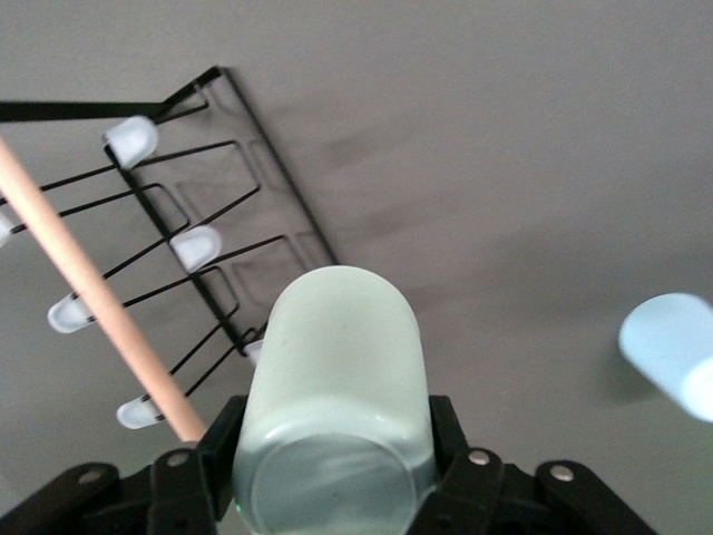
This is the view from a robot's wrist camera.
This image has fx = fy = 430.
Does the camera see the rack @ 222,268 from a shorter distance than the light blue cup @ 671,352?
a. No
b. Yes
a
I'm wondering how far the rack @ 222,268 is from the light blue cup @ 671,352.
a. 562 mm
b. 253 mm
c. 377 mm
c
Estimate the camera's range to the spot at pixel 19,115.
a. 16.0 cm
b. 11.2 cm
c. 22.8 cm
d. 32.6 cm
c
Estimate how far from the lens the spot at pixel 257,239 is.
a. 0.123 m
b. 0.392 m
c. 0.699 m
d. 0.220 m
b
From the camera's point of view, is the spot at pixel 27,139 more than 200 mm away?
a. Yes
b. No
a
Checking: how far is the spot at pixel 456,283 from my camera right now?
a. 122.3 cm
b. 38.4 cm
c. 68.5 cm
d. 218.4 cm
b
